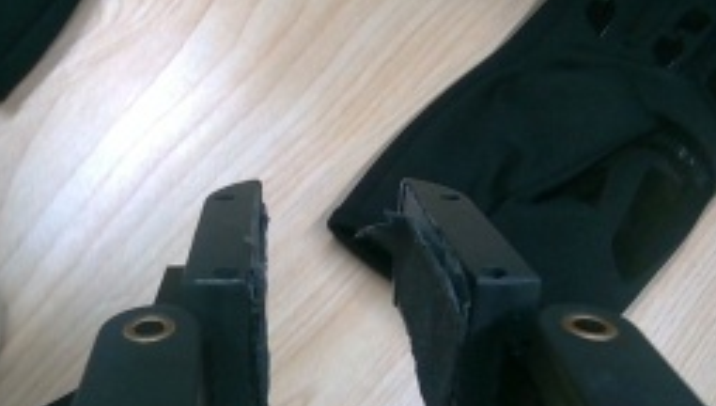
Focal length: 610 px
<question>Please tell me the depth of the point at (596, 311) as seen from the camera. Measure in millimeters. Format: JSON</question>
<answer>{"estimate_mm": 81}</answer>
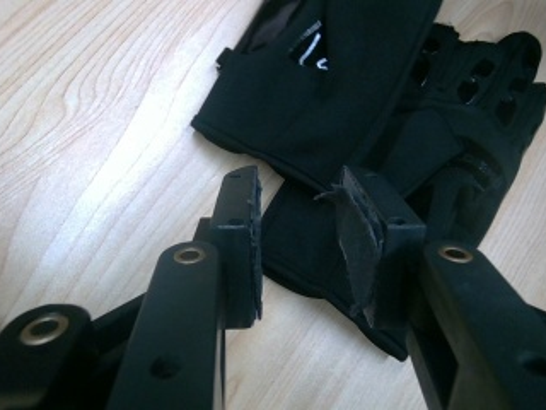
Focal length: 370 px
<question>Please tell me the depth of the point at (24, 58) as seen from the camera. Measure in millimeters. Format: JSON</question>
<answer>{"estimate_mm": 200}</answer>
